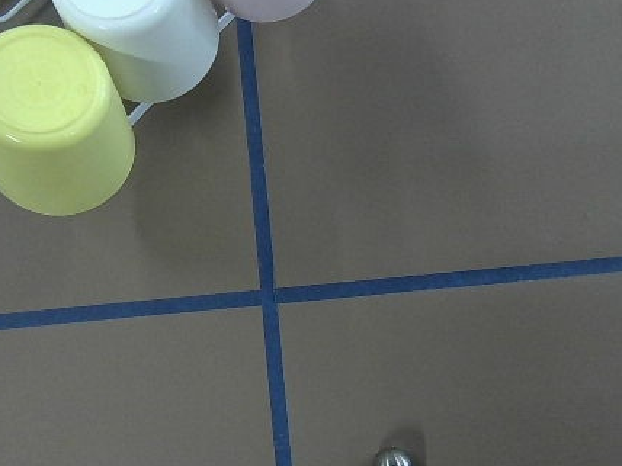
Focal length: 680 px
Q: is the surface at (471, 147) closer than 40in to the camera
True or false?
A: true
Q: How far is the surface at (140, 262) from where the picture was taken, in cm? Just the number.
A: 42.4
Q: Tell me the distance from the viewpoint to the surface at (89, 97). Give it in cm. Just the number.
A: 28.0
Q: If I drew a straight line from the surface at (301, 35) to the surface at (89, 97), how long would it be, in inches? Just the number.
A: 7.6
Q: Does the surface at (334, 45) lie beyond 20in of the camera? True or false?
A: false
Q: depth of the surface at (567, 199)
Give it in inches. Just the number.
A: 17.1
